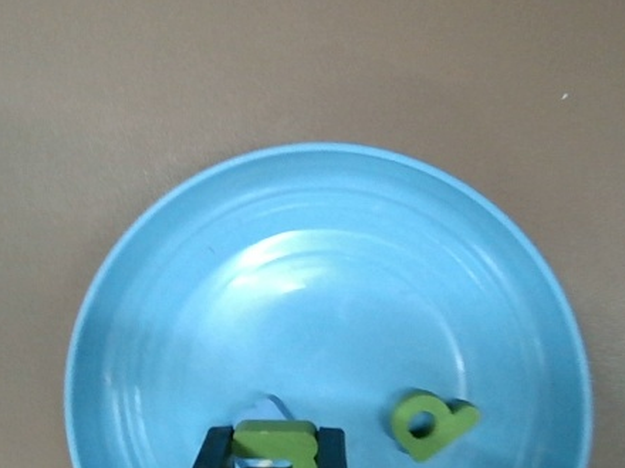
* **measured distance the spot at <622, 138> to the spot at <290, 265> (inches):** 5.7
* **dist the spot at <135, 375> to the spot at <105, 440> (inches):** 1.1
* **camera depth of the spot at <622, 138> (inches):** 9.0
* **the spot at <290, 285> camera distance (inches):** 9.0
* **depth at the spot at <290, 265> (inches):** 9.0
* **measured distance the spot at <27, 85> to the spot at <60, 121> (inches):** 0.9
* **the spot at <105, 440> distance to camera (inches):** 8.5
